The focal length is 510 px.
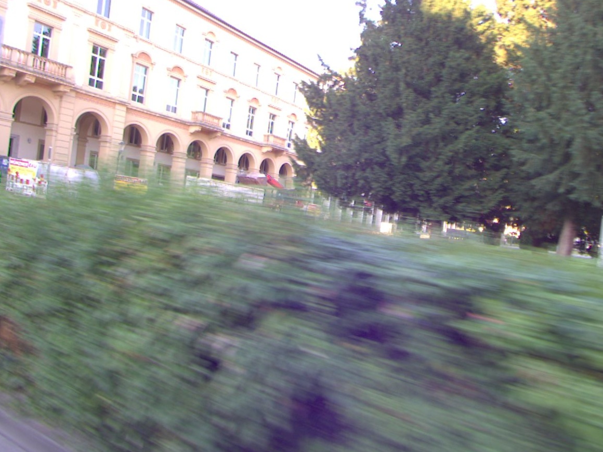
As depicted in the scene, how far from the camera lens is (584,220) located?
17.5 m

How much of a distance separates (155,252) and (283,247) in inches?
29.7

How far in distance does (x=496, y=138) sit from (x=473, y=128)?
1.12 m

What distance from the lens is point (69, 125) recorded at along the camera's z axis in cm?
3459

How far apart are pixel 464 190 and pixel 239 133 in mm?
33535

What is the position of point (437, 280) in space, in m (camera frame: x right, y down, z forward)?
(0.56, 0.22, 2.07)

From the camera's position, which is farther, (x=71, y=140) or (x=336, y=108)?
(x=71, y=140)

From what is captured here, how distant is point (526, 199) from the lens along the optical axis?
18.8 m

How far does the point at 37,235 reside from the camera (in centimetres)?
324

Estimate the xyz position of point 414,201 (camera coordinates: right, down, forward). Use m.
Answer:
(4.32, -0.90, 19.32)

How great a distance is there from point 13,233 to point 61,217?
0.28m

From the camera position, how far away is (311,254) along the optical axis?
7.77 feet

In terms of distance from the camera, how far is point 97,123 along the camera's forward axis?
4437cm

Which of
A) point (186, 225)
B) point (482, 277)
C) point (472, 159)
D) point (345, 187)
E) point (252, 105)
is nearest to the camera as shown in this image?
point (482, 277)

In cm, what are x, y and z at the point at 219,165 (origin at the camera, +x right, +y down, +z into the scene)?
(-819, -585, 5207)

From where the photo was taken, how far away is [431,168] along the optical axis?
1811cm

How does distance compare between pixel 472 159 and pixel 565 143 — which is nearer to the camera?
pixel 565 143

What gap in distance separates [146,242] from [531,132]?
15.3 meters

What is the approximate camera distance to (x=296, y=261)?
224cm

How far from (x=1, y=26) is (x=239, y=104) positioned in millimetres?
43047

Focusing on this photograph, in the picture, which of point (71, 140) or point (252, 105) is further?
point (252, 105)

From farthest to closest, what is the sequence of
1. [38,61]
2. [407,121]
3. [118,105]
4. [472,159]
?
[118,105] → [38,61] → [472,159] → [407,121]

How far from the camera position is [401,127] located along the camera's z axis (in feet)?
66.5
